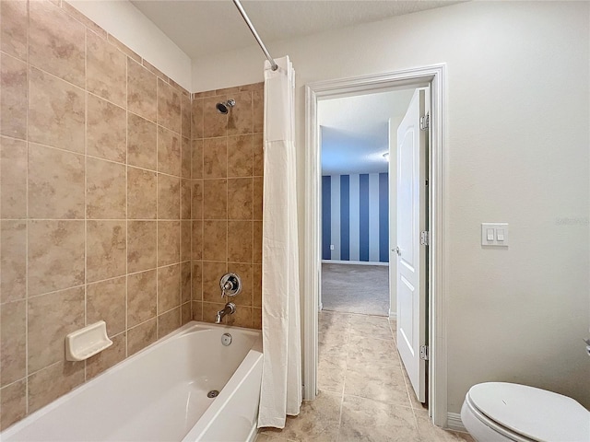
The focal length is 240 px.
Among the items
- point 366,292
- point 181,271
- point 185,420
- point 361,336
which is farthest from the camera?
point 366,292

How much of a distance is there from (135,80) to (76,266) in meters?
1.08

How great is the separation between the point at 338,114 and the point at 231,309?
2.43m

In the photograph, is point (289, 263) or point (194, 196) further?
point (194, 196)

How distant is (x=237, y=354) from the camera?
5.43 ft

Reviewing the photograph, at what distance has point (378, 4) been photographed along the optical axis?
53.7 inches

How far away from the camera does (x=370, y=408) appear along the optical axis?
156cm

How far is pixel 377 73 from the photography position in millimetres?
1473

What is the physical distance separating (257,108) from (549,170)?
1.74 meters

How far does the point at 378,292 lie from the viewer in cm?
412

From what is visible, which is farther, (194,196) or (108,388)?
(194,196)

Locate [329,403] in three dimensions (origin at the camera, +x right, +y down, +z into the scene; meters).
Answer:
(0.23, 1.22, 1.60)

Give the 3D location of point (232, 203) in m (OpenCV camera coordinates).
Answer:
(-0.45, -0.12, 1.74)

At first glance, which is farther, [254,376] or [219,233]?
[219,233]

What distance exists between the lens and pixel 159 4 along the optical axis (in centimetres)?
138

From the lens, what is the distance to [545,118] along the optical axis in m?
1.25

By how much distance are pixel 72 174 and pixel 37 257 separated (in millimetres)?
379

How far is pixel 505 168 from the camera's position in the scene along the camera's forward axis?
1299mm

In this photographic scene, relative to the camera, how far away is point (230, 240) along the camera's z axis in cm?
176

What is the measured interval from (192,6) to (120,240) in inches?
55.4

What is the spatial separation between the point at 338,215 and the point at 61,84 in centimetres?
616

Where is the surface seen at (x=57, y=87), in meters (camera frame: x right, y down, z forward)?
(-1.02, -0.58, 1.03)

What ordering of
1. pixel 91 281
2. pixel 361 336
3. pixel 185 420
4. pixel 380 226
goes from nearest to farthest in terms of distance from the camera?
pixel 91 281 → pixel 185 420 → pixel 361 336 → pixel 380 226
